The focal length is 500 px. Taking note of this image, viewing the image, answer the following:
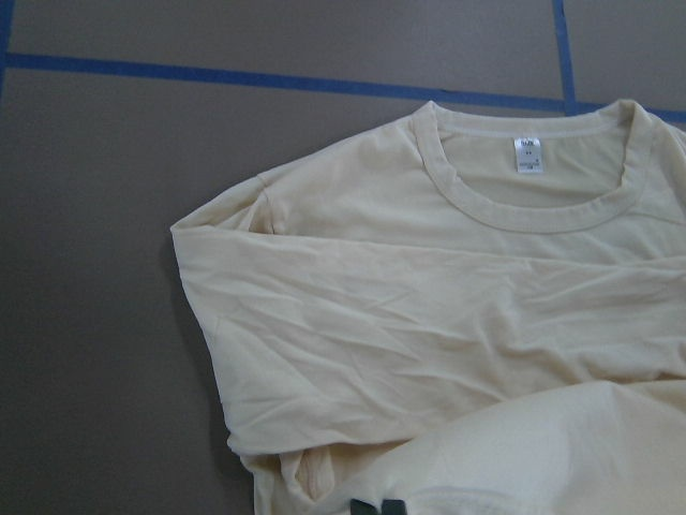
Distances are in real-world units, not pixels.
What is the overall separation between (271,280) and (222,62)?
15.6 centimetres

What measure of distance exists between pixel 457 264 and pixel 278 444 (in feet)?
0.533

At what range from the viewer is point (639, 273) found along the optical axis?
1.169ft

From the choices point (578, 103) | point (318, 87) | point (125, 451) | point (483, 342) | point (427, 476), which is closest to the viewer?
point (427, 476)

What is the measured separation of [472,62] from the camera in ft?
1.227

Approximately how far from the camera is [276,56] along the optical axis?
0.350 m

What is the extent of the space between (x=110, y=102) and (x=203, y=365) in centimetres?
18.1

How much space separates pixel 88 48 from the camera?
330 mm

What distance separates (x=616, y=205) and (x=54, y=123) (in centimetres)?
39.1

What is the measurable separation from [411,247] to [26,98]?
267mm

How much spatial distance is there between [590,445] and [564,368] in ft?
0.249

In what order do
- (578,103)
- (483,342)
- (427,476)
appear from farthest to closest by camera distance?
(578,103), (483,342), (427,476)

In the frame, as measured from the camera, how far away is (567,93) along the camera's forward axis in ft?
1.252

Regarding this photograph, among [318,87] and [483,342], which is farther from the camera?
[318,87]

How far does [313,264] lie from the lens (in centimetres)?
32.3

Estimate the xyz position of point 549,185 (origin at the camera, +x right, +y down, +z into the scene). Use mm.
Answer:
(149, -55, 361)

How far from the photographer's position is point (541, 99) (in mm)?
377

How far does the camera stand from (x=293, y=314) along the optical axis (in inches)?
12.44

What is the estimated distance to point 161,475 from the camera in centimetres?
28.8

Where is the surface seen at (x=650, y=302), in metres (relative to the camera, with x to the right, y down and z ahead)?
(0.218, 0.030, 0.354)

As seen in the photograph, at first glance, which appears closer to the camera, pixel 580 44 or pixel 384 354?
pixel 384 354

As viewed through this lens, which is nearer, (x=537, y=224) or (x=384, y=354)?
(x=384, y=354)

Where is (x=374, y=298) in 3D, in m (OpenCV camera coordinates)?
(0.020, 0.025, 0.326)
